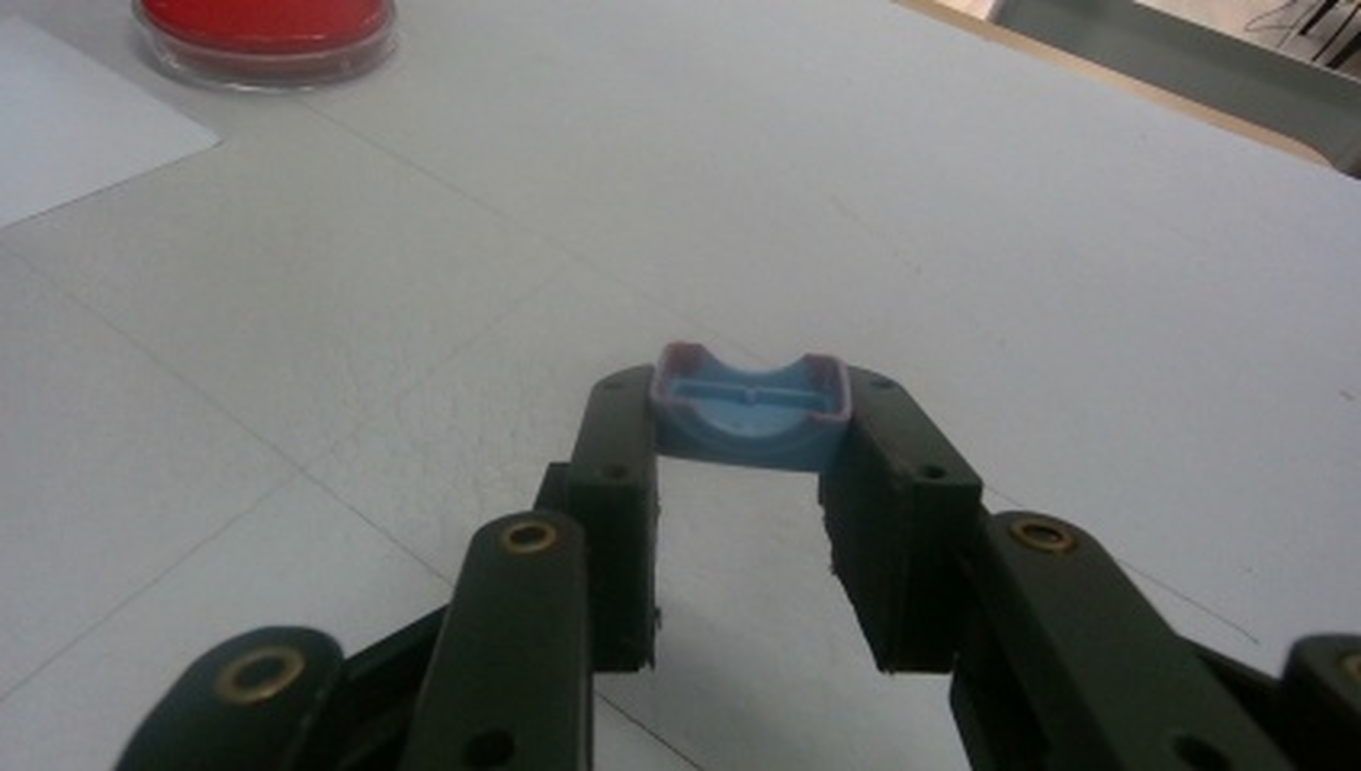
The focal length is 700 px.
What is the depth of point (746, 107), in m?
0.272
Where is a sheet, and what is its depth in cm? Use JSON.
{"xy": [81, 136], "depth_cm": 19.5}
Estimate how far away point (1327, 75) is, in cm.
134.8
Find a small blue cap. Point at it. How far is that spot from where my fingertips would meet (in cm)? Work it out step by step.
Where the fingertips would meet: at (734, 425), depth: about 11.2 cm
Small blue cap: at (749, 403), depth: about 8.1 cm
Ahead = object depth - fingertip depth = 8.1 - 11.2 = -3.1 cm
Right of the fingertips: about -0.1 cm
Down from the fingertips: about -0.4 cm
Total distance = sqrt(ahead^2 + right^2 + down^2) = sqrt((-3.1)^2 + (-0.1)^2 + (-0.4)^2) = 3.1 cm
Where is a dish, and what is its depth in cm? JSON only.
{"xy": [264, 33], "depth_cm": 22.2}
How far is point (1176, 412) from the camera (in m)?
0.201
